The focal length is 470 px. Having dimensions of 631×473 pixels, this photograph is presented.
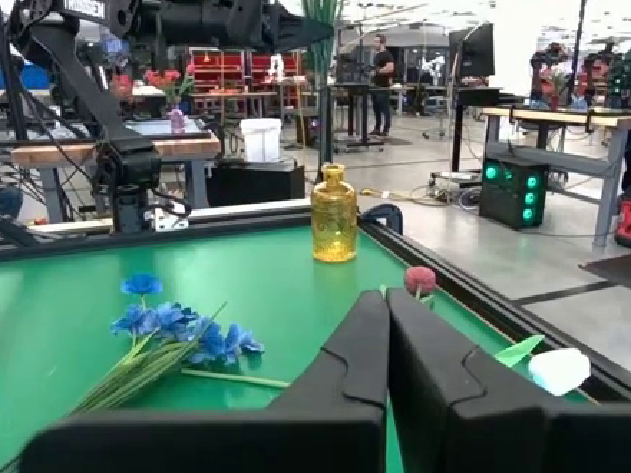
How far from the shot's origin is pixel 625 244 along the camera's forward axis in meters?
2.94

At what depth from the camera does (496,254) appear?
9.628 feet

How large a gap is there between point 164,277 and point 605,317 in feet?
7.25

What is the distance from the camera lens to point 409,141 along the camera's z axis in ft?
19.26

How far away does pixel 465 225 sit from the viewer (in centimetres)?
347.1

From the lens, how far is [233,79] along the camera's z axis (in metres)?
4.77

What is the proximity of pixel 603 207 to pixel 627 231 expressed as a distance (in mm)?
212

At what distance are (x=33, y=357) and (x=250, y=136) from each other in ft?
14.28

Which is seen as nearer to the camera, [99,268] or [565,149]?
[99,268]

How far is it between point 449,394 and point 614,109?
362.2 centimetres

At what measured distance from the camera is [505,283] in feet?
8.29

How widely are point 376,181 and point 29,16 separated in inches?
161.39

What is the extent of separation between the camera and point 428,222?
11.755 ft

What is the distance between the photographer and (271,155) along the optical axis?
4.73 m

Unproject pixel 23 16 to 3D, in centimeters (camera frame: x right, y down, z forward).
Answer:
(-43.5, -32.9, 70.5)

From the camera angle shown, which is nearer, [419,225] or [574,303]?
[574,303]

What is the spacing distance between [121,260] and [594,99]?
3457 mm

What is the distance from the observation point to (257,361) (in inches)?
16.77

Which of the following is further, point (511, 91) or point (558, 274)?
point (511, 91)

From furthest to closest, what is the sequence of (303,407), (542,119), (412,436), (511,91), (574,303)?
(511,91) > (542,119) > (574,303) > (412,436) > (303,407)

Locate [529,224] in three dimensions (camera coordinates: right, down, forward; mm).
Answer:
(1593, -91, 3388)

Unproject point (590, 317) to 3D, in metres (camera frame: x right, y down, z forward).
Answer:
(1.299, 0.383, 2.141)

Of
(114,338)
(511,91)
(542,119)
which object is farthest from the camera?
(511,91)
